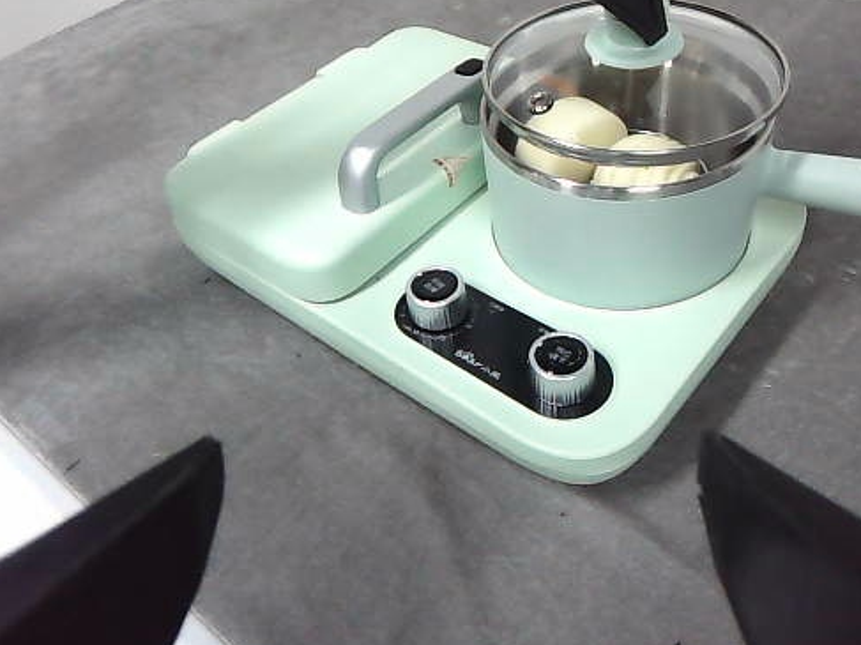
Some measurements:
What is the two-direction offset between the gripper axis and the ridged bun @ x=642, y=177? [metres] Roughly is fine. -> 0.09 metres to the right, 0.03 metres down
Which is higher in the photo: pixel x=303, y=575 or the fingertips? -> the fingertips
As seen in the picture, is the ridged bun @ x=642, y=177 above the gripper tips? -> yes
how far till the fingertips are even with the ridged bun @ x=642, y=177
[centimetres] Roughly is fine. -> 27 centimetres
